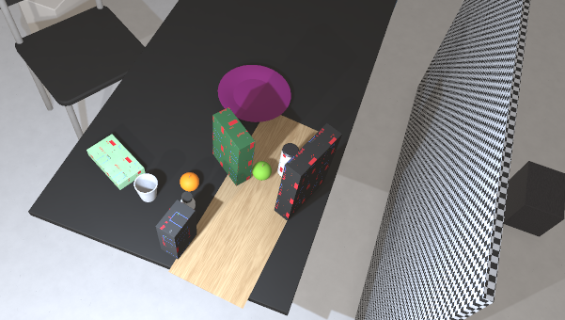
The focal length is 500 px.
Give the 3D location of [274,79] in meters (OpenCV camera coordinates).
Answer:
(-0.032, -0.294, 1.827)

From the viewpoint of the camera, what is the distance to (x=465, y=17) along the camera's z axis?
84.40 inches

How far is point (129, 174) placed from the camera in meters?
1.526

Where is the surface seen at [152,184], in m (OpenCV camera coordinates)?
(-0.400, 0.077, 1.521)

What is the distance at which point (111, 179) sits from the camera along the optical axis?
1534 mm

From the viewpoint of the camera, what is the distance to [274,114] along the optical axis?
1.738m

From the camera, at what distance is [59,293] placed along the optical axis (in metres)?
2.021

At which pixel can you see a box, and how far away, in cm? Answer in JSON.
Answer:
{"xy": [306, 171], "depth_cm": 133.0}

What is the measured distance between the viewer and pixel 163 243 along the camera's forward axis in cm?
139.1

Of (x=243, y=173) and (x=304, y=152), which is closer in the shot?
(x=304, y=152)

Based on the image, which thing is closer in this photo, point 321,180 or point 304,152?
point 304,152

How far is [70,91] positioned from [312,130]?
101.0 cm

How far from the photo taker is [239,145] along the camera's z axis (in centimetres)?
141.3

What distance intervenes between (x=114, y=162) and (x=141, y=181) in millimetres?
120

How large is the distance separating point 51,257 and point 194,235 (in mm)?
980

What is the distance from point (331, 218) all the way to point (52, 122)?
145.0cm

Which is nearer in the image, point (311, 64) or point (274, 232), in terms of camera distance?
point (274, 232)

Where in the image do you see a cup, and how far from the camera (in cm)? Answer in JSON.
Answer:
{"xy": [147, 185], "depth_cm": 152.9}

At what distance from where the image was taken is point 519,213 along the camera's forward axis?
233.8 cm
